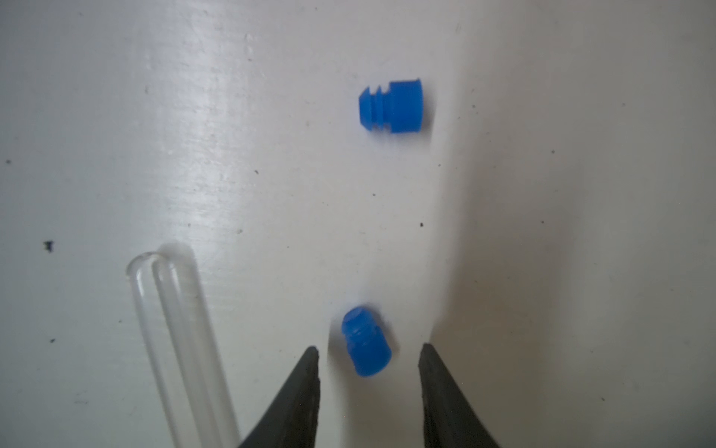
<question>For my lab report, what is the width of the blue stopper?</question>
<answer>about 1.6 cm</answer>
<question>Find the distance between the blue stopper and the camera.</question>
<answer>about 10.1 cm</answer>
